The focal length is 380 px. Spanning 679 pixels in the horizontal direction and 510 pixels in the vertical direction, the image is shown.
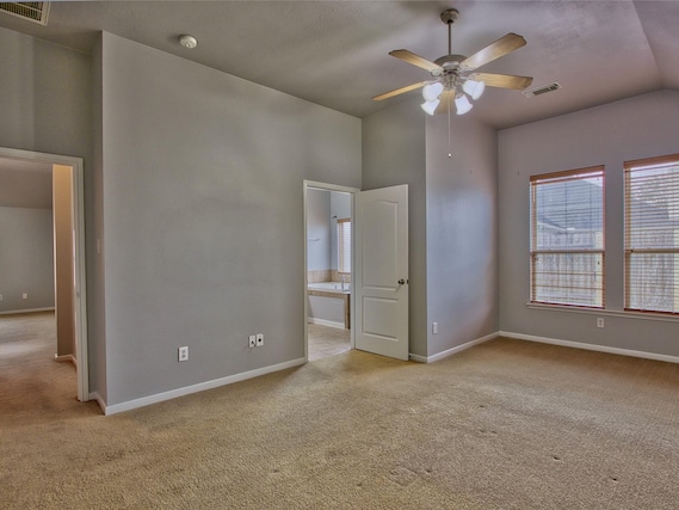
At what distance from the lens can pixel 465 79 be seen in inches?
113

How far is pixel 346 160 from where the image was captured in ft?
16.0

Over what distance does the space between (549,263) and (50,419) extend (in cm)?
569

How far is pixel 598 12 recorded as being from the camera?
107 inches

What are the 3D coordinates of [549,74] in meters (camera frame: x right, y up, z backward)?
(2.07, 1.78, -3.73)

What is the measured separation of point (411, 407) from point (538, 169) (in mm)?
3850

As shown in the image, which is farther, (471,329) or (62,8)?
(471,329)

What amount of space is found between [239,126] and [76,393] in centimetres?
294

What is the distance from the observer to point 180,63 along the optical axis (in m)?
3.50

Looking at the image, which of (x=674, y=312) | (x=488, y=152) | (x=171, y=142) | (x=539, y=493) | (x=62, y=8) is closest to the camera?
(x=539, y=493)

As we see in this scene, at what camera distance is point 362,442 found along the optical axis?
2.61m

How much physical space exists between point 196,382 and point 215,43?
297cm

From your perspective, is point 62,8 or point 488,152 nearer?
point 62,8

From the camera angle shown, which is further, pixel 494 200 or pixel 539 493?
pixel 494 200

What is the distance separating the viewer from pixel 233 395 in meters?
3.47

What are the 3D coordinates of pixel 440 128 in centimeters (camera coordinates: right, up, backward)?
(122, 152, -459)

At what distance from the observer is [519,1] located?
261 cm

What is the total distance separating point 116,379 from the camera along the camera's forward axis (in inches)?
125

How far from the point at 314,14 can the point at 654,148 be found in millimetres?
4074

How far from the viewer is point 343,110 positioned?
4.75m

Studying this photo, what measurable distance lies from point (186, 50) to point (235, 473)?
331cm

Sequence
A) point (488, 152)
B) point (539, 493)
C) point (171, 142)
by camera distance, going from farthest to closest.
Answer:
point (488, 152) > point (171, 142) > point (539, 493)

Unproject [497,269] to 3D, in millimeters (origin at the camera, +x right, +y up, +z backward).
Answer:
(2347, -213, -5652)
